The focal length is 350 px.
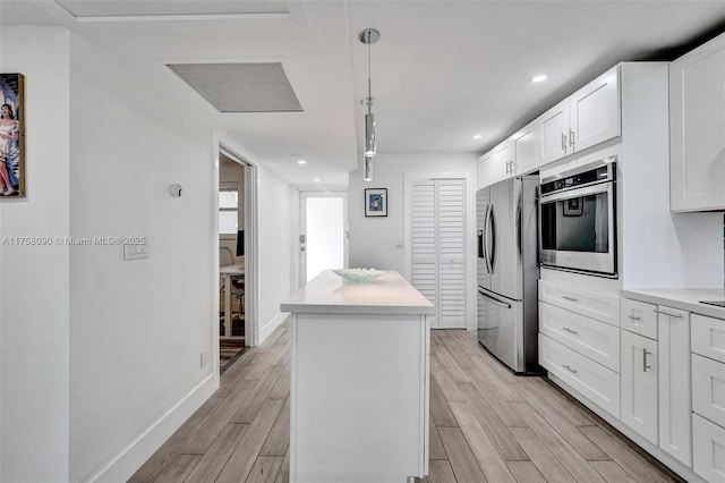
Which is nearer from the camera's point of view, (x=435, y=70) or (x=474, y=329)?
(x=435, y=70)

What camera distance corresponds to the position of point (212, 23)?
137 cm

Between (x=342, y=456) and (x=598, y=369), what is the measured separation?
1.74 meters

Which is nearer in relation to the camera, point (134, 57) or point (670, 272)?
point (134, 57)

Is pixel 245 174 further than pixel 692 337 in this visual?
Yes

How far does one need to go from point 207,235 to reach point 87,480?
1.56 meters

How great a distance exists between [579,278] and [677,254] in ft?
1.80

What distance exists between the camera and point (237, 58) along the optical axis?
1.65m

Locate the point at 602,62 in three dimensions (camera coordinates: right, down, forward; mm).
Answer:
(1514, -1127, 2189)

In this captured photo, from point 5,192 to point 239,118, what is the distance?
1421mm

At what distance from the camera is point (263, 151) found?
3459 mm

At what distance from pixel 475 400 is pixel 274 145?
8.96ft

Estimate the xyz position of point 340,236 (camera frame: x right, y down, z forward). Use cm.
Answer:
(-39, -9, 607)

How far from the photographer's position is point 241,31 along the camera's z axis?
143cm

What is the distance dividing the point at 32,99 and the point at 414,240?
372 cm

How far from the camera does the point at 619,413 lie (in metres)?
2.05

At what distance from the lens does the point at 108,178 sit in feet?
5.32

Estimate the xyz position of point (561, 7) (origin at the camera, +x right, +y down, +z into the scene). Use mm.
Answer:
(942, -1108, 1642)

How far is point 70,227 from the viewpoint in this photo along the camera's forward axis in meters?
1.42

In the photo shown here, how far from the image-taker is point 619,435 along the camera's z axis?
81.7 inches

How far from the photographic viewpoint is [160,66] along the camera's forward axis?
173 cm

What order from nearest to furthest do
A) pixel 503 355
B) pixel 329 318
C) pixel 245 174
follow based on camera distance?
pixel 329 318, pixel 503 355, pixel 245 174

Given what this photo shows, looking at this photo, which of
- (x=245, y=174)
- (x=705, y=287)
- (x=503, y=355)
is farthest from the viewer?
(x=245, y=174)
